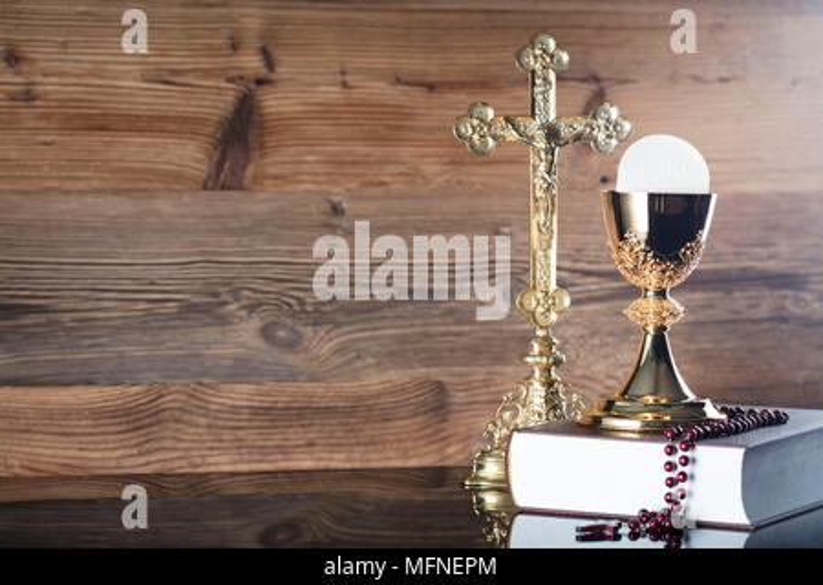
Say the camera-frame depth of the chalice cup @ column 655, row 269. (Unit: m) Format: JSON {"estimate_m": 1.52}
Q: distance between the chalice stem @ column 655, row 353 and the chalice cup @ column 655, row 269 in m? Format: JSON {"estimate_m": 0.07}
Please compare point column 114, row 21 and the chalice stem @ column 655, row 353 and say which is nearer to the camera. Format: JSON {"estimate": "chalice stem @ column 655, row 353"}
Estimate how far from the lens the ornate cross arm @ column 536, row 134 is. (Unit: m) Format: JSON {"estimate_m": 1.68}
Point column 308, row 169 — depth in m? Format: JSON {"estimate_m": 1.91}
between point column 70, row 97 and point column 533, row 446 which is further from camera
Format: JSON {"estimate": "point column 70, row 97"}
